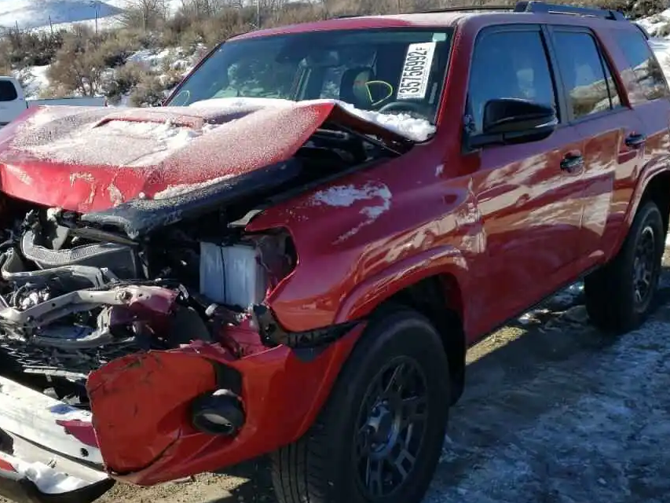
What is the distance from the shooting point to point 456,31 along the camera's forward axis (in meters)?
3.62

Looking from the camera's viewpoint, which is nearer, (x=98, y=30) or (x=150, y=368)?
(x=150, y=368)

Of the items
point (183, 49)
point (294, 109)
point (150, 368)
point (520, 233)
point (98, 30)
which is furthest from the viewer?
point (98, 30)

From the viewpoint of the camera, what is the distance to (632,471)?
3.58m

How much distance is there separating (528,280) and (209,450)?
2.12 meters

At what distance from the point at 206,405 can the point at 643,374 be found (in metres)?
3.26

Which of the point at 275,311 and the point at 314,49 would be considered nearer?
the point at 275,311

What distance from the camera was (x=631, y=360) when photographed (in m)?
4.93

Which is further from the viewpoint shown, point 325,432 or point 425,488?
point 425,488

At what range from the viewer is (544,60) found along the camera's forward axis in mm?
4255

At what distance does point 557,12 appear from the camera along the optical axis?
4.57m

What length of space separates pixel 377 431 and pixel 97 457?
1.07m

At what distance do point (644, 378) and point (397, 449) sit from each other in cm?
224

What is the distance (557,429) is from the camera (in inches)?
157

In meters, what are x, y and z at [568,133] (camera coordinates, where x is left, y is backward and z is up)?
(-1.24, -4.22, 0.63)

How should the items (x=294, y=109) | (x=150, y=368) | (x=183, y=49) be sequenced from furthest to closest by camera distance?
(x=183, y=49)
(x=294, y=109)
(x=150, y=368)

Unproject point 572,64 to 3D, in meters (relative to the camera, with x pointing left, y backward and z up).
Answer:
(-1.36, -4.52, 1.07)

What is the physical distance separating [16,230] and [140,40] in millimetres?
34126

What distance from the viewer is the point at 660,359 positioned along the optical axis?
493 cm

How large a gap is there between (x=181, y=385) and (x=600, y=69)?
3.64 metres

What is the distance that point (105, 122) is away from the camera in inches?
133

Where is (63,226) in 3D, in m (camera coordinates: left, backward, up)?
(1.12, -3.05, 0.10)

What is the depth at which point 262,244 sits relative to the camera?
252cm
